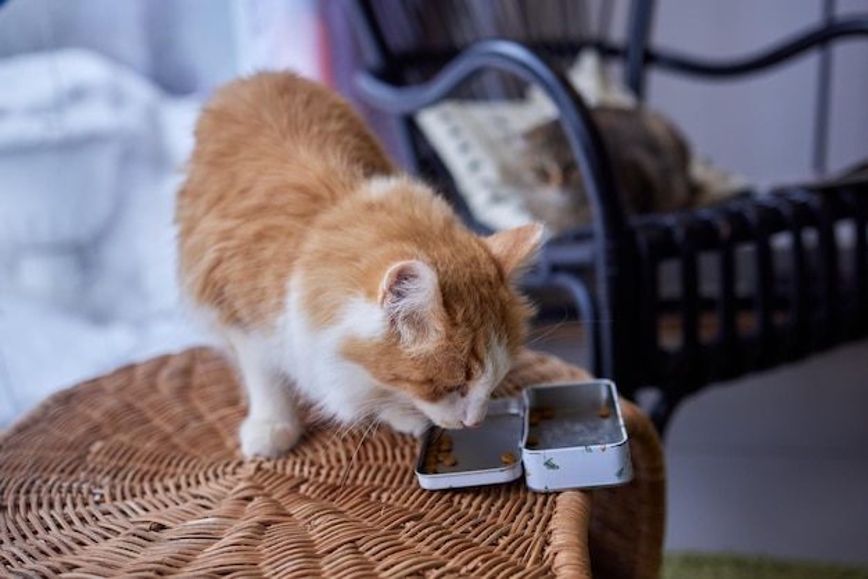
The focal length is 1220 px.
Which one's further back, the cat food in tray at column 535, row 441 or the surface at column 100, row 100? Probably the surface at column 100, row 100.
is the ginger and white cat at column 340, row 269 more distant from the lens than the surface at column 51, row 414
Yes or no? no
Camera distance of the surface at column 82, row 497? 75.5 cm.
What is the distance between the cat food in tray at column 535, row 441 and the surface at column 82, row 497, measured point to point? Looks like 28.4 cm.
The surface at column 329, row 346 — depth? Approximately 73.2 cm.
